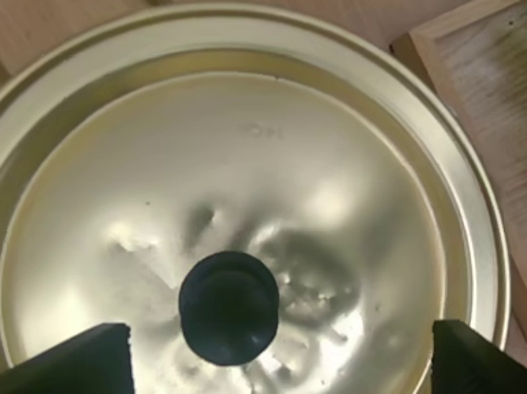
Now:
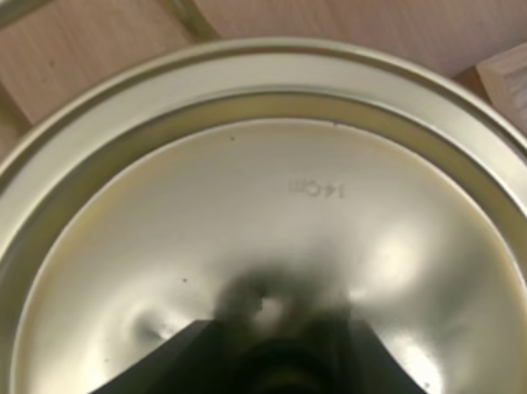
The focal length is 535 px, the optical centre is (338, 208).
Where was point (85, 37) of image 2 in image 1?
[58, 12]
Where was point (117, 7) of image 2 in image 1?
out of view
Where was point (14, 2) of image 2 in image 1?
out of view
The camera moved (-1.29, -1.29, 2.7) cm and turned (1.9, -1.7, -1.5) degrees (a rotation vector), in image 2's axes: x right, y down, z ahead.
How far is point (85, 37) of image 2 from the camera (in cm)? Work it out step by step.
Same point in image 1: (58, 12)
Lens distortion: small
Without the rotation = (58, 12) rotated by (-1.9, 1.7, 1.5) degrees = (86, 28)
Shift in y = 28 - 37 = -9 px, too small to triangulate
Depth by eye: about 19.0 cm
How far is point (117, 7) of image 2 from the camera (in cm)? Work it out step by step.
Same point in image 1: out of view, so can't triangulate
Depth by eye: about 19.2 cm
